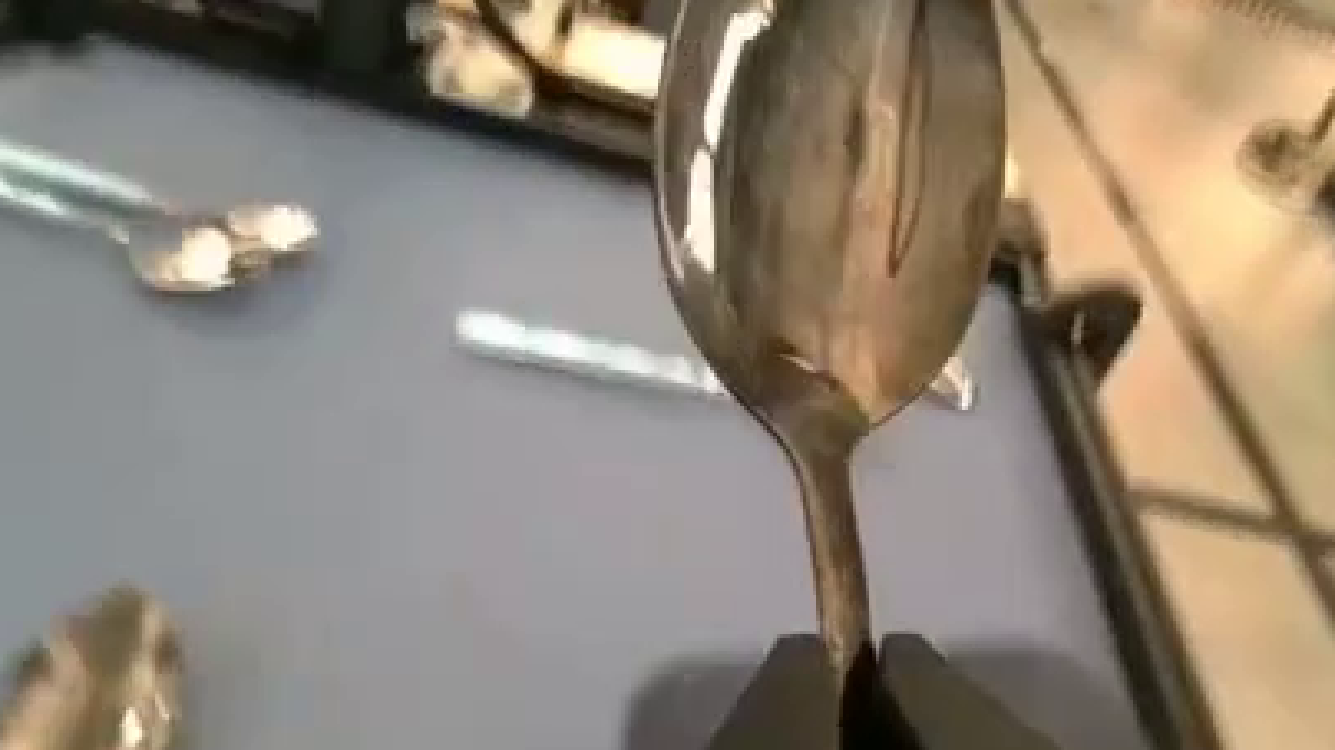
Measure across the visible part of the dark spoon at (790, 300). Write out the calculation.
Actual size ~ 3.3 cm
Opposite edges: (675, 300), (976, 300)
Apparent size = 976 - 675 = 301 px
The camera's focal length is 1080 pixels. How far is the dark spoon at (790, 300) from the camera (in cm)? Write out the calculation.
Depth = focal length * actual size / apparent size = 1080 * 3.3 / 301 = 11.8 cm
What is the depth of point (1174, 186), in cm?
310.1
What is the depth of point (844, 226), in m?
0.11
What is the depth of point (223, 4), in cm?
53.3
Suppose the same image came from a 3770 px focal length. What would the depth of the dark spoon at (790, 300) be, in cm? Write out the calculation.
Depth = focal length * actual size / apparent size = 3770 * 3.3 / 301 = 41.3 cm
